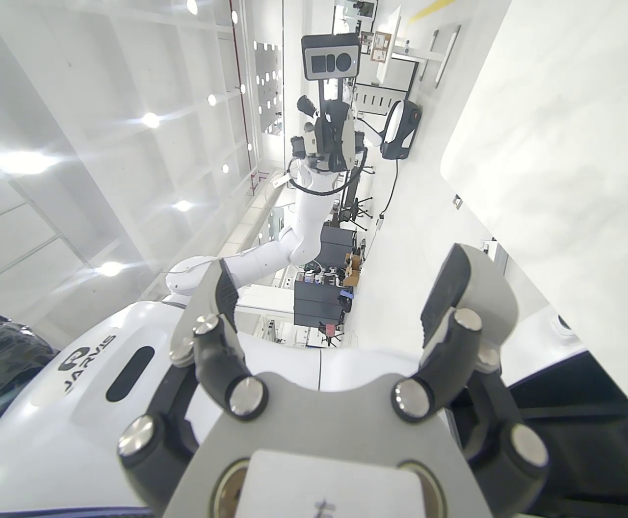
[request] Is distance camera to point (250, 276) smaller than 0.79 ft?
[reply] no
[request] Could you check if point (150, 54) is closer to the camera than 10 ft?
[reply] no
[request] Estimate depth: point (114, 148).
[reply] 12.8 ft, roughly.
